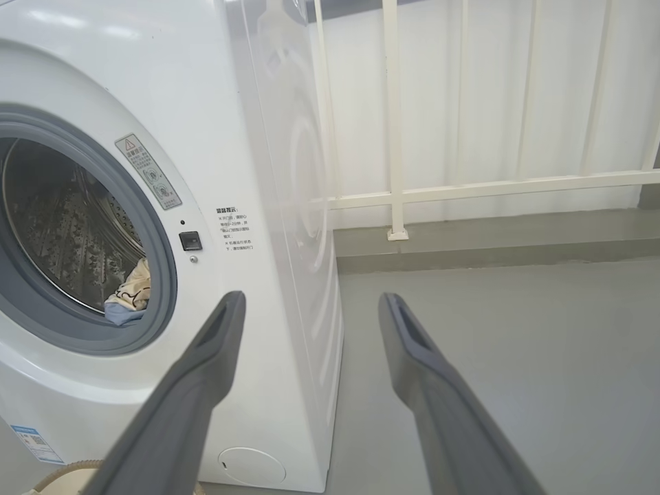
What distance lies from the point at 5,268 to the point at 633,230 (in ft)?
5.298

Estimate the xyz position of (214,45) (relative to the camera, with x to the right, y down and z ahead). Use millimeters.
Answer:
(-92, -160, 271)

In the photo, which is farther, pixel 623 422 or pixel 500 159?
pixel 500 159

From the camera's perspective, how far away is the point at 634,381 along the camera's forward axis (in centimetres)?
67.6

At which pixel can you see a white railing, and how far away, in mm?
(482, 186), 1218 mm

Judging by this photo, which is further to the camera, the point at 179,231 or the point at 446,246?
the point at 446,246

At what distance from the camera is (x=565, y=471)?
1.733 feet

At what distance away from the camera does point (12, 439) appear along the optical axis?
2.196ft

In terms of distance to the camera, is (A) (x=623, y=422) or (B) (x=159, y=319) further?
(A) (x=623, y=422)

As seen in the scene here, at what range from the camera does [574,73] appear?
1.126 meters

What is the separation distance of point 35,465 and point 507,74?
1.639 metres

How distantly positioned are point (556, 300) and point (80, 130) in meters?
1.105

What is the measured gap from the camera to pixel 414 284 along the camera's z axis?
111.5 centimetres

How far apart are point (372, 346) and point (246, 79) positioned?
2.332 ft

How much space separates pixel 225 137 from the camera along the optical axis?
0.980 feet

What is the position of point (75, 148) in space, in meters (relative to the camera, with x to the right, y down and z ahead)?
(-0.264, -0.104, 0.332)

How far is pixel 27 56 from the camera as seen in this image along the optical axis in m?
0.299

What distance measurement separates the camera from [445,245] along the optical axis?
1205 mm
